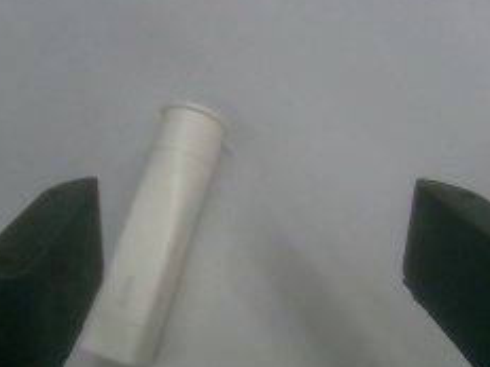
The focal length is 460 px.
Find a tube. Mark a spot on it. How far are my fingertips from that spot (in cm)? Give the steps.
Where the fingertips would meet: at (247, 200), depth ≈ 11.2 cm
Tube: at (160, 232), depth ≈ 15.2 cm
Ahead = object depth - fingertip depth = 15.2 - 11.2 = 4.0 cm
Right of the fingertips ≈ -2.6 cm
Down from the fingertips ≈ 1.3 cm
Distance = sqrt(ahead^2 + right^2 + down^2) = sqrt(4.0^2 + (-2.6)^2 + 1.3^2) = 4.9 cm
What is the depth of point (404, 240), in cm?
15.9
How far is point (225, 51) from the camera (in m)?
0.204
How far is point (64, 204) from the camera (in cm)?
8.6
